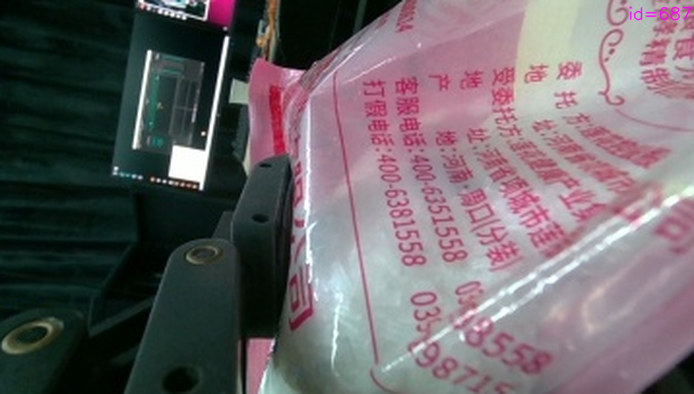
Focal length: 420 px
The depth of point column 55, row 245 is 1.90 meters.
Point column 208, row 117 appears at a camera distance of 1.66 meters.
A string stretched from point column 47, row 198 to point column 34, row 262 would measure 0.32 meters.
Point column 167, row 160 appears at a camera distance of 1.67 meters.
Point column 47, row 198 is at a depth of 1.87 meters.
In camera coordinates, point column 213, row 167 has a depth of 1.71 meters.
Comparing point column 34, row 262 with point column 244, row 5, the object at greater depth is point column 34, row 262.
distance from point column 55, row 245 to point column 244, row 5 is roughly 1.42 meters
